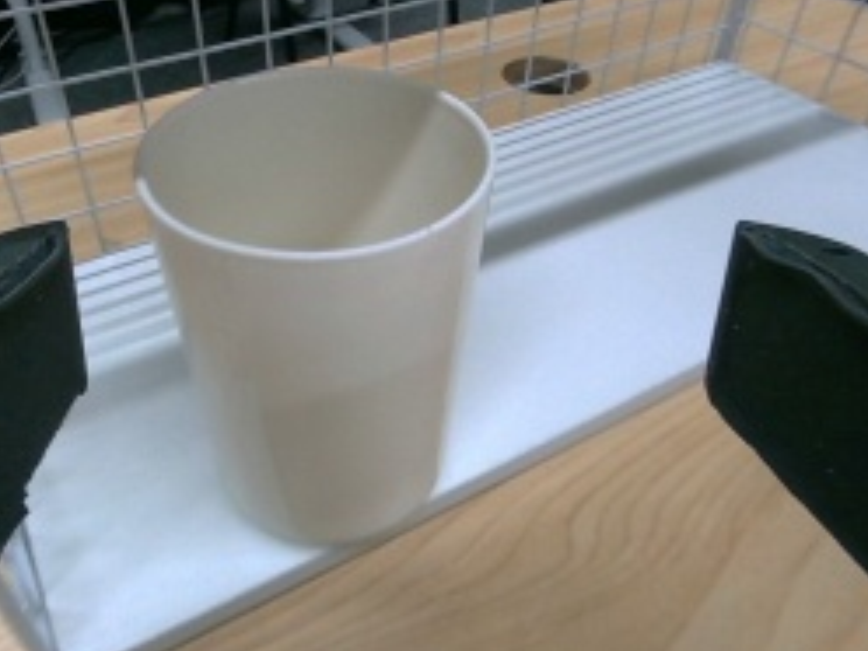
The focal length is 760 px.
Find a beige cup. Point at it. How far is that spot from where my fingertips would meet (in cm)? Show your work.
Where the fingertips would meet: at (411, 294), depth ~ 11.2 cm
Beige cup: at (316, 295), depth ~ 14.0 cm
Ahead = object depth - fingertip depth = 14.0 - 11.2 = 2.8 cm
Right of the fingertips ~ -1.5 cm
Down from the fingertips ~ 0.1 cm
Total distance = sqrt(ahead**2 + right**2 + down**2) = sqrt(2.8**2 + (-1.5)**2 + 0.1**2) = 3.2 cm
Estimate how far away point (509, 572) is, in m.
0.210
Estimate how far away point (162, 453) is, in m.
0.223
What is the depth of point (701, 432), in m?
0.245
